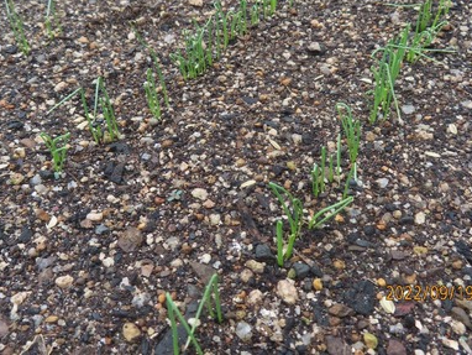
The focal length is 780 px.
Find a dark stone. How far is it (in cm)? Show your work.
Pixel: (361, 297)
Edge pixels: (361, 281), (361, 313)
Size in the image = 313 − 281 = 32 px
True size ≈ 2.0 cm
Distance from the camera = focal length × true size ÷ size in the image = 780 × 2.0 ÷ 32 = 48.8 cm
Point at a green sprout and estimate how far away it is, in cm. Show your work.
Pixel: (292, 223)
Edge pixels: (283, 265), (286, 189)
Size in the image = √((286 − 283)² + (265 − 189)²) = 76 px
True size ≈ 5.1 cm
Distance from the camera = focal length × true size ÷ size in the image = 780 × 5.1 ÷ 76 = 52.3 cm
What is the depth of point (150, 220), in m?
0.543
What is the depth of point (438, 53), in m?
0.641
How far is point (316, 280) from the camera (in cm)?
50.0
